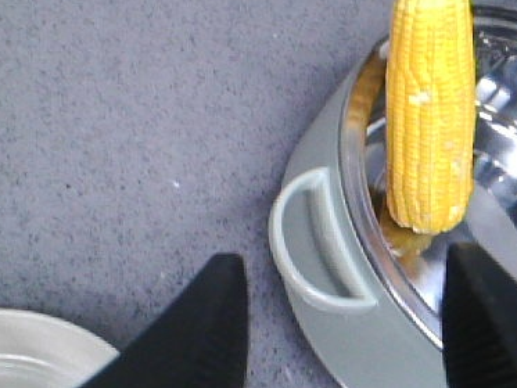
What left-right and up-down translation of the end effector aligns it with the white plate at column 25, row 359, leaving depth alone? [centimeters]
left: 16.0 cm; down: 17.1 cm
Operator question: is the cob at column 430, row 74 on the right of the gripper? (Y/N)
Y
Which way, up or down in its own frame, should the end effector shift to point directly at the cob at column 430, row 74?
down
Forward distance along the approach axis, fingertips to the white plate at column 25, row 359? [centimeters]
18.7 cm
